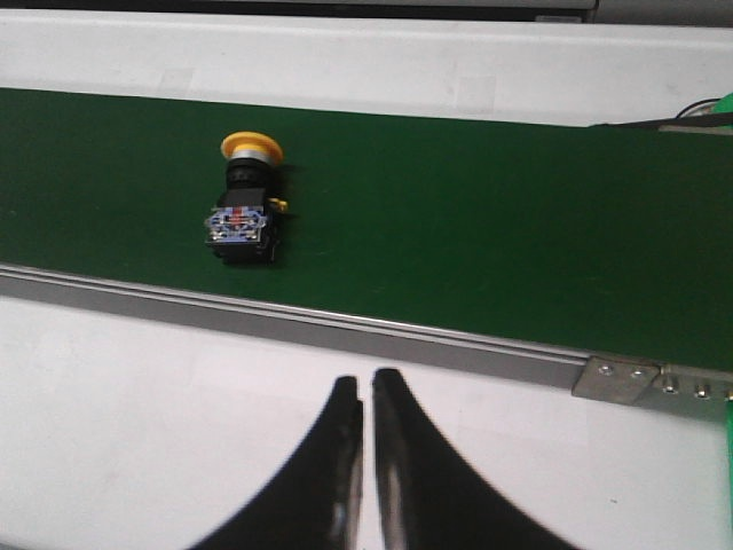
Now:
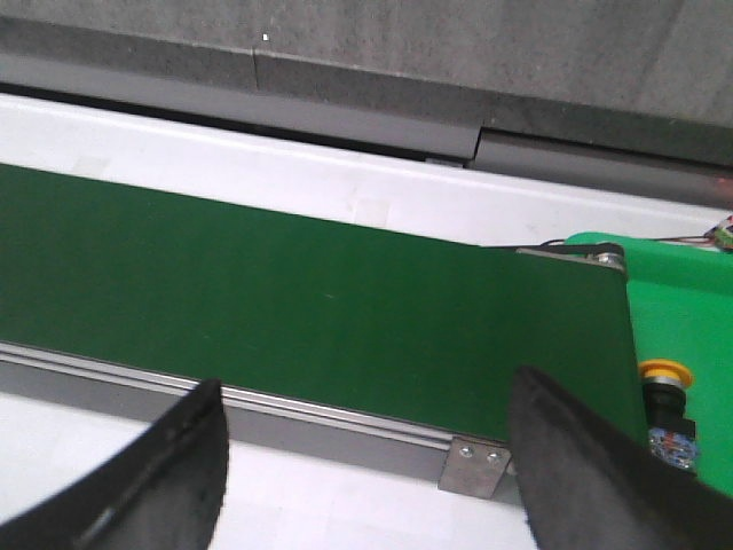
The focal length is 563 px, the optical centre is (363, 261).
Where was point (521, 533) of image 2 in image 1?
[665, 438]
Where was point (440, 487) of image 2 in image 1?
[574, 394]
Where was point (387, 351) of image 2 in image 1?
[509, 263]
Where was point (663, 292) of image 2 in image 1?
out of view
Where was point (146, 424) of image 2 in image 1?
[272, 342]
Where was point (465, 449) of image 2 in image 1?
[604, 367]
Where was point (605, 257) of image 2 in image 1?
out of view
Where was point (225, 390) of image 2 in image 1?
[342, 317]
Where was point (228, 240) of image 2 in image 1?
[325, 152]
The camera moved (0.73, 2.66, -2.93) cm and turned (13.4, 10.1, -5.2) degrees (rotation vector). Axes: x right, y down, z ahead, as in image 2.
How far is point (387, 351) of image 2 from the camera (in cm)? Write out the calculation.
Same point in image 1: (509, 263)
Lens distortion: small
Without the rotation = (509, 263) rotated by (-13.4, -10.1, 5.2) degrees = (402, 404)
Shift in y = 404 - 351 = 53 px
Pixels from centre = 404 - 261 = 143 px
Depth = (focal length × move down - pixels from centre × move ahead) / shift = (563 × 2.66 - 143 × (-2.93)) / 53 = (1497.58 - (-418.99)) / 53 = 1916.57 / 53 = 36.2 cm
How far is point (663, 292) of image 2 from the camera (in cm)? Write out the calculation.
Same point in image 1: out of view, so can't triangulate
Estimated depth ≈ 48.1 cm
